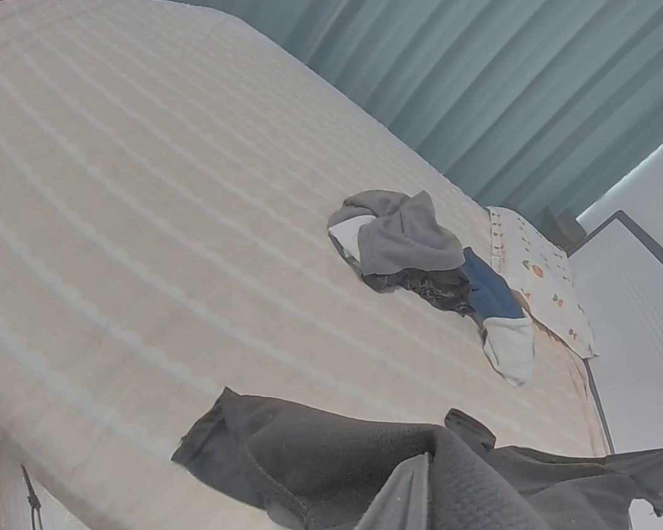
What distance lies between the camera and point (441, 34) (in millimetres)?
1339

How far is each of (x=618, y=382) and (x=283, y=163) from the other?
40.15 inches

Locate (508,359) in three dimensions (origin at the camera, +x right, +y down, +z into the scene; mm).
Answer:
(337, 185, 547)

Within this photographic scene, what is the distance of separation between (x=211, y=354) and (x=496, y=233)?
108.6 centimetres

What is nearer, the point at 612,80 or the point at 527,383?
the point at 527,383

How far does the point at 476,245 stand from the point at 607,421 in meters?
0.663

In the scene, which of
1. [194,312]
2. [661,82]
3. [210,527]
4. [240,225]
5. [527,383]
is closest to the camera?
[210,527]

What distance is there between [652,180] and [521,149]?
67.3 centimetres

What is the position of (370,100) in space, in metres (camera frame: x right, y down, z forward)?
(0.166, -0.865, 1.632)

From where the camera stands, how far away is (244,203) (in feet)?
1.784

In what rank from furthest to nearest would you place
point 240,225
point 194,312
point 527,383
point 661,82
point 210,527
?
point 661,82
point 527,383
point 240,225
point 194,312
point 210,527

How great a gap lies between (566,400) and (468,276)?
1.446 ft

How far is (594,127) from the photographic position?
1.208 m

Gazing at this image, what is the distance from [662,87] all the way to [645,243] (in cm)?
96.0

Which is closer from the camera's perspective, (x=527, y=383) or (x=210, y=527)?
(x=210, y=527)

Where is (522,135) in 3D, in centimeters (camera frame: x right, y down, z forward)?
(91.6, -68.8, 138.8)

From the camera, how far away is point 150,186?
0.467m

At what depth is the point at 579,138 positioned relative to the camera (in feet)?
4.164

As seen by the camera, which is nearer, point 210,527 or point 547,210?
point 210,527

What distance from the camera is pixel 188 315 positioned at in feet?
1.213

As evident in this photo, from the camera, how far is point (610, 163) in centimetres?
124.5

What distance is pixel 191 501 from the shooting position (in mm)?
242

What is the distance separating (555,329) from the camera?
2.602 ft
